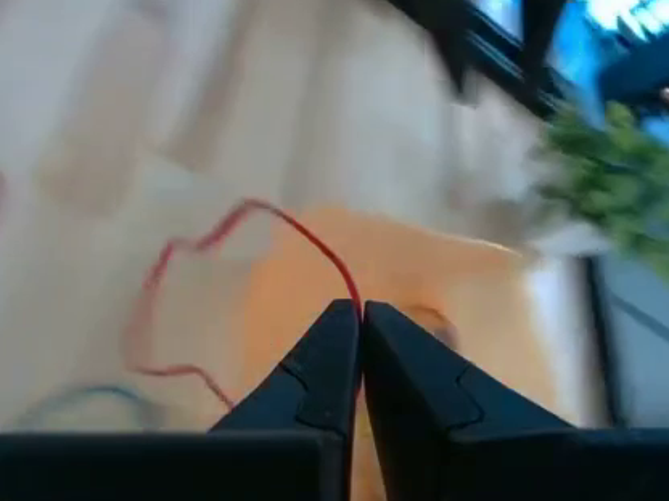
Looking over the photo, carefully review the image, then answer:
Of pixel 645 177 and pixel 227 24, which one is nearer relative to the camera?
pixel 227 24

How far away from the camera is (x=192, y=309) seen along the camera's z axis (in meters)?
0.274

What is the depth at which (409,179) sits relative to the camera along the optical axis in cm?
42.7

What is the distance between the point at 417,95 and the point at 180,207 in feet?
0.896

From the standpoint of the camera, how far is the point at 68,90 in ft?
0.892

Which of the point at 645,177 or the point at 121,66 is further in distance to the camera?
the point at 645,177

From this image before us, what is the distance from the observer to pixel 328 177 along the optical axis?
37.1cm

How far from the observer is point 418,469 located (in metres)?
0.074

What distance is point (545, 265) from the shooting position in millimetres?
513

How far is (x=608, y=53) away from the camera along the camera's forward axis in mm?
3297

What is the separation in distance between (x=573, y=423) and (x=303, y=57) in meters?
0.375

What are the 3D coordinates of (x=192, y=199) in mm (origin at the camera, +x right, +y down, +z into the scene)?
(-81, -29, 296)

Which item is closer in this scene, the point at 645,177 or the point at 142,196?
the point at 142,196

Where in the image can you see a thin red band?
(180, 299)

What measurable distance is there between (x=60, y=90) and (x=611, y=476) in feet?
0.987

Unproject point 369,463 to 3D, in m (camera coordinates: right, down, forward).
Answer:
(0.019, 0.122, 0.303)

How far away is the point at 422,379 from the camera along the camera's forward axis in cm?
7.3

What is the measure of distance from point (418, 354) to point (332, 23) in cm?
41.3
